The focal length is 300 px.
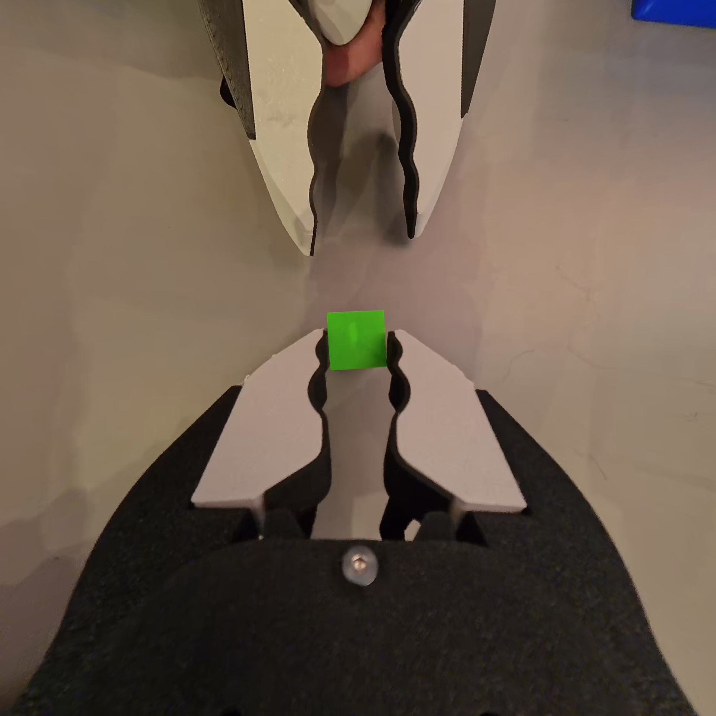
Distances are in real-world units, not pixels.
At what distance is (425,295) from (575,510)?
14.0cm

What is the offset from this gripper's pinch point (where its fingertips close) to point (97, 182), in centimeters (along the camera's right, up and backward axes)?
(-15.6, 9.4, -3.6)

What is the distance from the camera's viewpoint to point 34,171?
17.8 cm

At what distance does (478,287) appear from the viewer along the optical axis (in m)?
0.184

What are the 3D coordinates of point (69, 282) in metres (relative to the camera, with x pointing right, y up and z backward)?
(-0.171, 0.045, -0.178)

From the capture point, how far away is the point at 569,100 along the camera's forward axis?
0.185 meters

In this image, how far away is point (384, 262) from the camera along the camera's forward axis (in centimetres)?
18.3

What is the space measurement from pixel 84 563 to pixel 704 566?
37.5 centimetres

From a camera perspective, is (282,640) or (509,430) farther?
(509,430)

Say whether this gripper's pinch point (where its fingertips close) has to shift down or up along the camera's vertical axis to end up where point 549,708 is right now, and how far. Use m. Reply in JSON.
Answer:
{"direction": "down", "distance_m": 0.053}

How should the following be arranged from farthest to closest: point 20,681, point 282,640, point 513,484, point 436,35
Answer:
point 20,681 → point 436,35 → point 513,484 → point 282,640

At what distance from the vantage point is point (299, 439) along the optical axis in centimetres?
7.6

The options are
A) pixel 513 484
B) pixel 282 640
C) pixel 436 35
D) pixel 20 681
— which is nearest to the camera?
pixel 282 640

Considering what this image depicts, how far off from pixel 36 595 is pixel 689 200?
18.10 inches

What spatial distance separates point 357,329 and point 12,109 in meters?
0.248

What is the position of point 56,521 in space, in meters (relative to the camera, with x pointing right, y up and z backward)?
(-0.178, -0.096, -0.177)

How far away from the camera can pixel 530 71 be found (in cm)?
18.4

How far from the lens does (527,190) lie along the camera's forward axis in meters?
0.184

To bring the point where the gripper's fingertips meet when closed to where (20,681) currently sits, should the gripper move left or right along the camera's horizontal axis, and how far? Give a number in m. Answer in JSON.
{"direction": "left", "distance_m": 0.198}

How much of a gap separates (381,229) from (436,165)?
48mm

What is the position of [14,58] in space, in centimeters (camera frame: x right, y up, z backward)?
(-20.3, 17.7, -17.7)

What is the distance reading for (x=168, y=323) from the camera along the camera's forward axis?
0.590 feet

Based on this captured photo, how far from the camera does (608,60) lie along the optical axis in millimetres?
185

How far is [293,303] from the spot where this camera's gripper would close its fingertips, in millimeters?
60

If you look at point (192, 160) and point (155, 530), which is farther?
point (192, 160)

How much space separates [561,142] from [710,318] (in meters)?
0.142

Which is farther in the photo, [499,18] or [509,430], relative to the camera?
[499,18]
